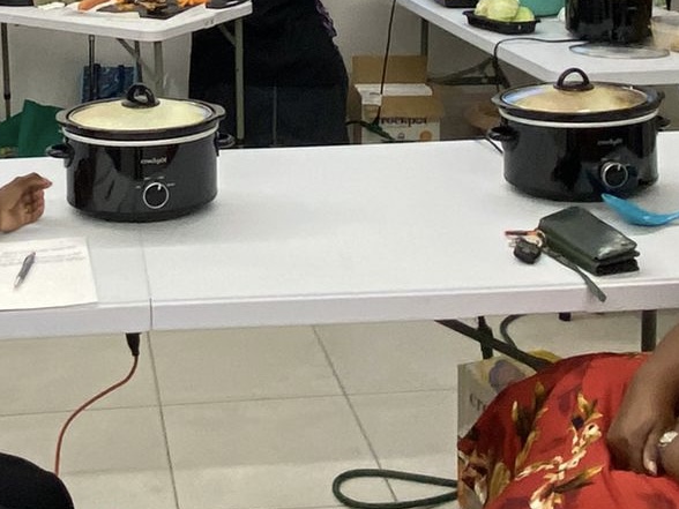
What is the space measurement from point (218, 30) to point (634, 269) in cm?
330

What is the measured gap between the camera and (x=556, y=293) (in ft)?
6.78

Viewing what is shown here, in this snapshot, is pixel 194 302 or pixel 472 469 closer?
pixel 194 302

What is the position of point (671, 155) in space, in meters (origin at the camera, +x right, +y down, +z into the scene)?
(0.55, -0.17, 2.77)

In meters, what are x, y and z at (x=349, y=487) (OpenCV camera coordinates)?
(0.02, 0.45, 3.08)

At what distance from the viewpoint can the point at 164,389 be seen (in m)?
3.60

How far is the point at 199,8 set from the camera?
480 cm

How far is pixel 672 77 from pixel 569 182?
1.27 m

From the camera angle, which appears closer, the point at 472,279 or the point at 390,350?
the point at 472,279

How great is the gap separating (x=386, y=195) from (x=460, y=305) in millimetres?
508

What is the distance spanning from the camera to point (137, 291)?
6.69 ft

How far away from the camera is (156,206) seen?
2.31 meters

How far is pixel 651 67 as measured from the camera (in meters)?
3.61

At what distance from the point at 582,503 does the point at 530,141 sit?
736mm

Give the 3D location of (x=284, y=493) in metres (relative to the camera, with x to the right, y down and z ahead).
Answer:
(-0.10, 0.45, 3.06)

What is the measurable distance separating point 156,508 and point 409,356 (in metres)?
0.98

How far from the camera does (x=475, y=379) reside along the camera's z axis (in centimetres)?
281

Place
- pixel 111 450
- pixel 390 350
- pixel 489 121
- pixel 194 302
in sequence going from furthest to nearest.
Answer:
pixel 489 121 > pixel 390 350 > pixel 111 450 > pixel 194 302

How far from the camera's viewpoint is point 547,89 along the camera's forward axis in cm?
254

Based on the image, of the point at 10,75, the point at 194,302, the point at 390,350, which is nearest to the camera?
the point at 194,302

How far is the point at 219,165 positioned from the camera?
274 cm

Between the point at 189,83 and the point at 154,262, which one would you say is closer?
the point at 154,262

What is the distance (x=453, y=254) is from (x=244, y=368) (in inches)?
63.2
